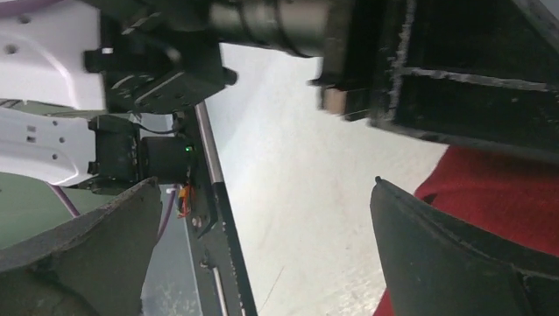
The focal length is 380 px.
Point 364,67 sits one hundred forty-one millimetres from the camera.
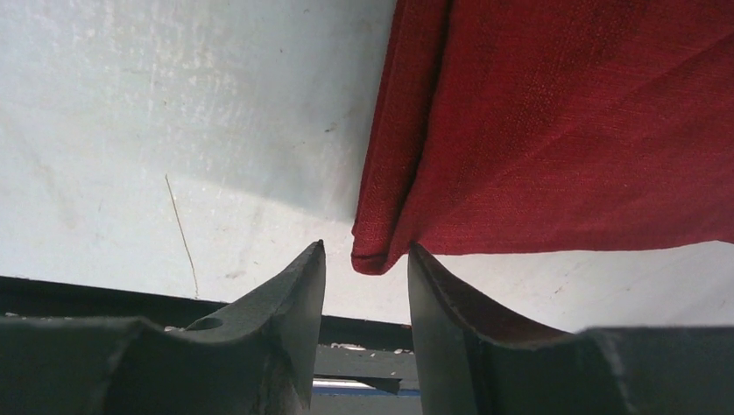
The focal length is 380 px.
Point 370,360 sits two hundred sixty millimetres from the camera.
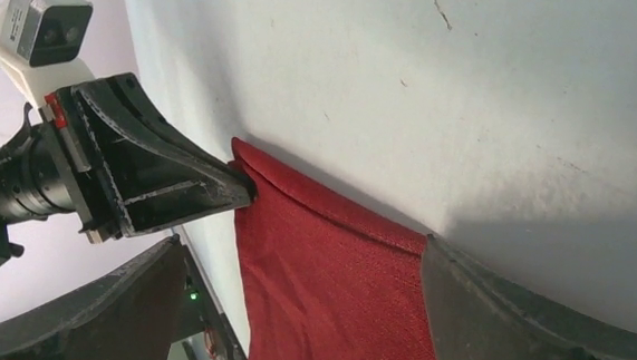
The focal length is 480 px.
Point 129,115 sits three hundred millimetres from the camera.
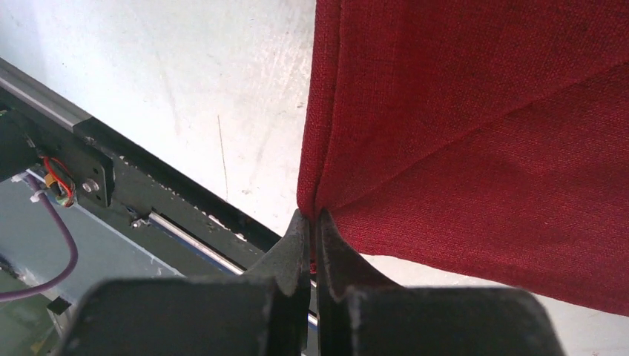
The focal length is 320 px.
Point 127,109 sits two hundred forty millimetres from the camera.
